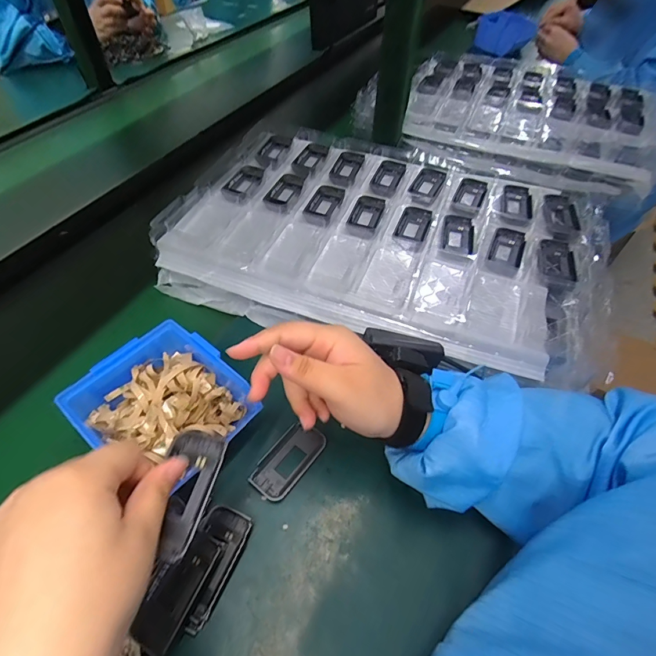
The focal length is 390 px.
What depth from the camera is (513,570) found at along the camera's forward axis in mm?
260

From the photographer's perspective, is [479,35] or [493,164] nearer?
[493,164]

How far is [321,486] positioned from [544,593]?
183 millimetres

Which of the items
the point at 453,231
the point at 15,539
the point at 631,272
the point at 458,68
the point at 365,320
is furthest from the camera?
the point at 631,272

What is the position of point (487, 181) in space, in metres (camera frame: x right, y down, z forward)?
(0.221, -0.203, 0.539)

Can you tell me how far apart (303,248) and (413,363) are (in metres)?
0.205

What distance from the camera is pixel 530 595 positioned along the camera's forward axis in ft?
0.784

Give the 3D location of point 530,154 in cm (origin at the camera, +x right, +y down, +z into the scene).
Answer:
(33.0, -28.3, 63.3)

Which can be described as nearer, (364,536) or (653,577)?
(653,577)

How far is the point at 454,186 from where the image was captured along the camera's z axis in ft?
1.797

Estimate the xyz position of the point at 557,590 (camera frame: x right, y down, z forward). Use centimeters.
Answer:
(13.7, 15.6, 23.2)

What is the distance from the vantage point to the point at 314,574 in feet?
1.035

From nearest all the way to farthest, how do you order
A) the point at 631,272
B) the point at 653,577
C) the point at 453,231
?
the point at 653,577
the point at 453,231
the point at 631,272

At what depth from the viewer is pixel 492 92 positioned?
28.87 inches

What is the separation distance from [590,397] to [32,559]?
414 mm

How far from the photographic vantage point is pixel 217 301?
48.6 centimetres

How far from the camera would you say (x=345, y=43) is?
117.0cm

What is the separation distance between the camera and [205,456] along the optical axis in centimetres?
26.5

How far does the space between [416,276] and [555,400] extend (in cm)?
18.2

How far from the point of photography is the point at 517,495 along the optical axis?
1.043ft

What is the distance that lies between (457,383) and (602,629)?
163 mm

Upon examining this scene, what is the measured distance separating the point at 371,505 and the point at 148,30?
1339 mm
